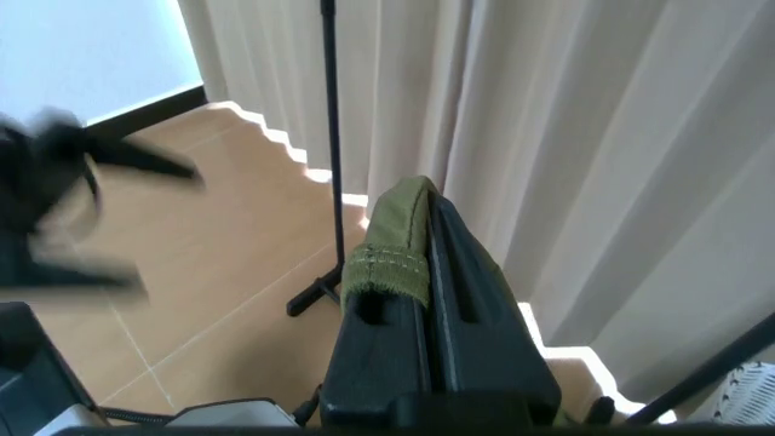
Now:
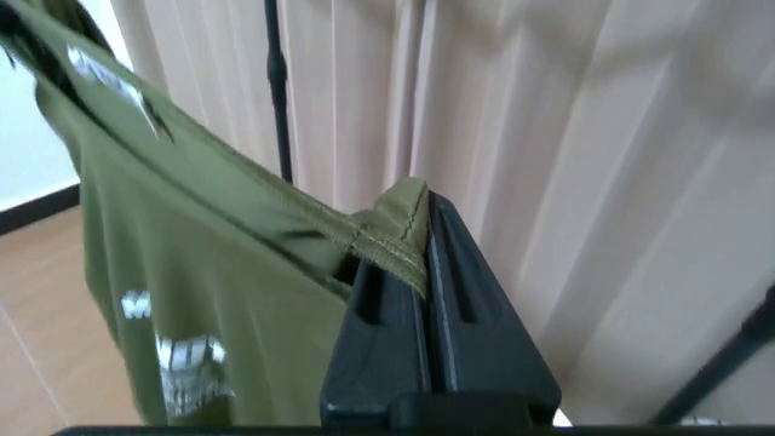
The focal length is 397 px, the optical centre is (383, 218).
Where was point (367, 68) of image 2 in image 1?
out of view
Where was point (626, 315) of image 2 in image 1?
[692, 259]
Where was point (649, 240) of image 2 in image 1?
[736, 175]
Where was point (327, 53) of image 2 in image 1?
out of view
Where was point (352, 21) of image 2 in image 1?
out of view
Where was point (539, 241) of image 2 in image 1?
[603, 176]
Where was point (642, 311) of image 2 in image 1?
[712, 255]
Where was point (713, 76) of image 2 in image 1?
out of view
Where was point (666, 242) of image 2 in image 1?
[757, 177]
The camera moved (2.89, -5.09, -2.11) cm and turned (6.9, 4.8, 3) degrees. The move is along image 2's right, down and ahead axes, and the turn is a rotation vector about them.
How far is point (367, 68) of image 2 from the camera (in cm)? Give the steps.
Same point in image 1: out of view, so can't triangulate
Estimated depth: about 76.0 cm
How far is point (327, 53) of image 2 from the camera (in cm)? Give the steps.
Same point in image 1: out of view, so can't triangulate
Estimated depth: about 78.5 cm
